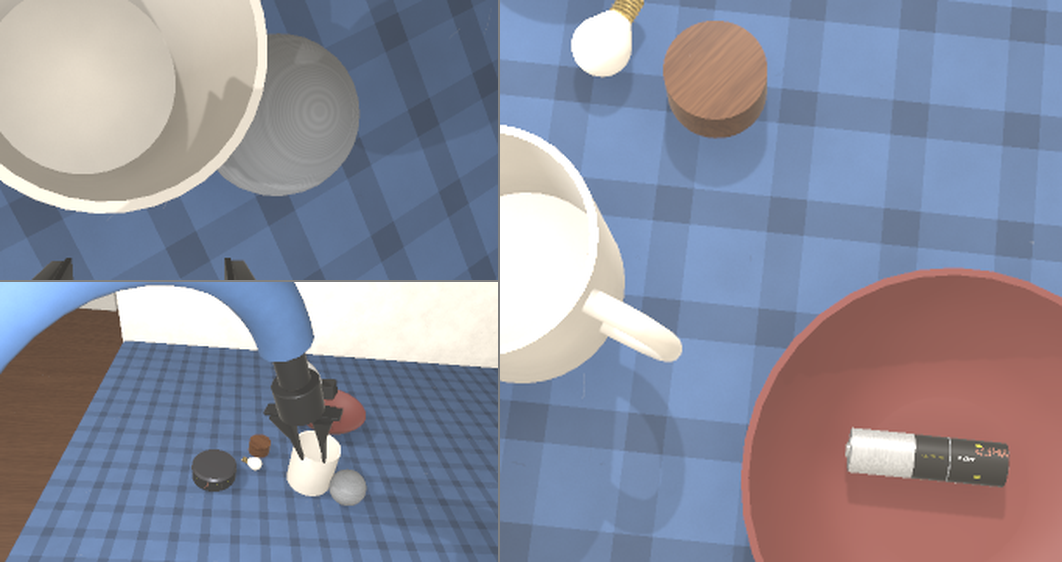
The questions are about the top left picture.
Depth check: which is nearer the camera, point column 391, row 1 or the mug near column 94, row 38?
The mug near column 94, row 38, by the look of it.
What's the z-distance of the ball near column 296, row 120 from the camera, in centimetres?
Estimated at 16.5 cm.
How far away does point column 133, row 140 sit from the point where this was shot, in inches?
It's about 8.0 in away.
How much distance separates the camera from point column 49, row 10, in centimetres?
18.7 cm or so.
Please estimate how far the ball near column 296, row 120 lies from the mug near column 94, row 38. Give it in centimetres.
I get 9.5 cm.
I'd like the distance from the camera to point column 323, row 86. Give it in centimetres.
Estimated at 16.9 cm.
